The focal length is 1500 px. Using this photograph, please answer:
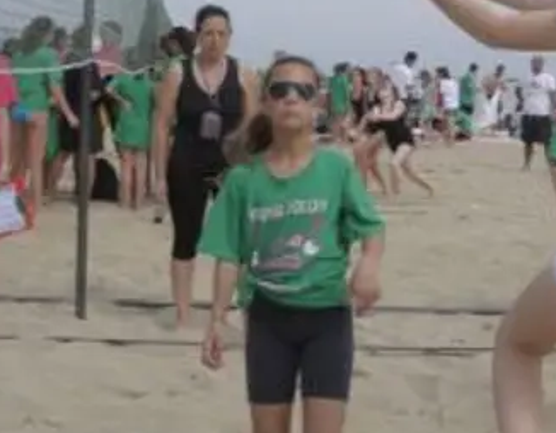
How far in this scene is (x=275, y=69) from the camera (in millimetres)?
4043

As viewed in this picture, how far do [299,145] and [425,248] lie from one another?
23.0 feet

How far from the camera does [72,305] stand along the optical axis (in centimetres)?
792

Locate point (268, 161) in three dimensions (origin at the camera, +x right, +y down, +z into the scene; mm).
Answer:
(-25, -148, 3987)

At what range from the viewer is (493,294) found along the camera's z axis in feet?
29.0

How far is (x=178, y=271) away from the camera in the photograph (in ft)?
24.1

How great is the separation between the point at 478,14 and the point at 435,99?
2695 centimetres

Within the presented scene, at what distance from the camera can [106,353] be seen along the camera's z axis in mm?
6654

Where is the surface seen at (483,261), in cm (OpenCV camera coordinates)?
(142, 31, 1026)

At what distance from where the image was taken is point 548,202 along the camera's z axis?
1540 centimetres

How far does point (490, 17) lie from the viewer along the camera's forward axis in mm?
3094

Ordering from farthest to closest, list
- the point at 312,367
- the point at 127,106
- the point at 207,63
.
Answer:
the point at 127,106, the point at 207,63, the point at 312,367

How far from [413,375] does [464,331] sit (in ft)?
3.92

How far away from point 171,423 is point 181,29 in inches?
174

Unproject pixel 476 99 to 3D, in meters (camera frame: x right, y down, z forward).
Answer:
(4.38, -2.57, 32.75)

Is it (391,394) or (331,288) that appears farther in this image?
(391,394)

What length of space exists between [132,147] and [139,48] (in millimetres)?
2231

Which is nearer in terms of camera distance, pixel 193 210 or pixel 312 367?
pixel 312 367

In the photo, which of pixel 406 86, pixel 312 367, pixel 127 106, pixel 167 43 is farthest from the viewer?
pixel 406 86

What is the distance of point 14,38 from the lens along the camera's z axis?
9.47 meters

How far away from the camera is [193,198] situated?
7.17m

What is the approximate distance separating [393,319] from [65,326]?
168cm
